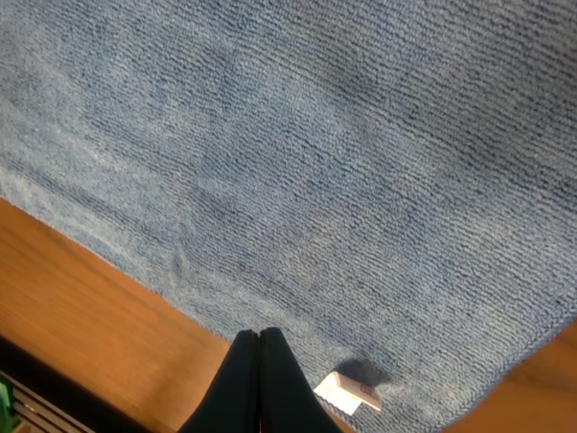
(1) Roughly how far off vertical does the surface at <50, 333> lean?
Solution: Around 90 degrees
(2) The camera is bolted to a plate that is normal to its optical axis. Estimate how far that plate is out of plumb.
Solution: Around 58 degrees
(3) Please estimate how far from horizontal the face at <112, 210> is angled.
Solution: Around 1 degree
